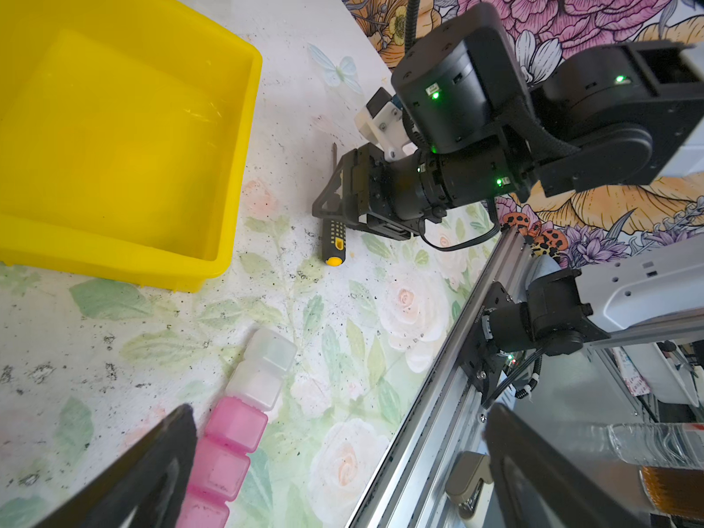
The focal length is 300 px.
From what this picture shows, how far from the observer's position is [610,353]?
2.295 ft

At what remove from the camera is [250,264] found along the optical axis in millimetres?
283

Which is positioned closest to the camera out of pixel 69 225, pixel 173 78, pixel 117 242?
pixel 117 242

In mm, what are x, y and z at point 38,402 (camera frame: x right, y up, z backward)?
(-192, -80, -179)

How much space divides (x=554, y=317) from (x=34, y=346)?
48.6 cm

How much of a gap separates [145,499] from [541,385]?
1.888 feet

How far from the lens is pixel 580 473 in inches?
2.75

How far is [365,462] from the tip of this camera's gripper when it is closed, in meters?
0.232

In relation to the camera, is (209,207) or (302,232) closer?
(209,207)

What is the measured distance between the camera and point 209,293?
25.4cm

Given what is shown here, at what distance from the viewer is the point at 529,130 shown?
0.189 meters

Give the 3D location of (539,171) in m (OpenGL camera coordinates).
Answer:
(0.129, 0.059, -0.204)

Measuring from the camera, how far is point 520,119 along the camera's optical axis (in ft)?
0.617

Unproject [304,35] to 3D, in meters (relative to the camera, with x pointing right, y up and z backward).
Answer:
(-0.074, 0.330, -0.447)

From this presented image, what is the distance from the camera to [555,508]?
2.78 inches

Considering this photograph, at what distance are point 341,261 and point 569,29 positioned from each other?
536 millimetres

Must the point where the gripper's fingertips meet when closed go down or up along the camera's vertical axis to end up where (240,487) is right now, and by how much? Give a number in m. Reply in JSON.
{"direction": "down", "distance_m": 0.096}

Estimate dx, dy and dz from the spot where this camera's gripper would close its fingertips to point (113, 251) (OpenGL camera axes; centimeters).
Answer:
(-13.6, 5.5, -7.2)

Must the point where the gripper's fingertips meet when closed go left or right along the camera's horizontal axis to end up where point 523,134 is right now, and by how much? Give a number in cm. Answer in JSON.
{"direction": "right", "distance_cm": 11.3}

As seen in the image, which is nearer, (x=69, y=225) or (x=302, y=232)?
(x=69, y=225)

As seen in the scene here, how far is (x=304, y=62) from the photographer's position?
0.425 m

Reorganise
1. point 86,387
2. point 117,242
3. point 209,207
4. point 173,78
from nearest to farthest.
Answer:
point 117,242, point 86,387, point 209,207, point 173,78

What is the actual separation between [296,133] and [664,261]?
421 mm

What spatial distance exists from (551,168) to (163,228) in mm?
300

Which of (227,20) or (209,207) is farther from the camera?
(227,20)

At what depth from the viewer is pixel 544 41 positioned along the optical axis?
50.3 cm

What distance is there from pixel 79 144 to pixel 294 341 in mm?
235
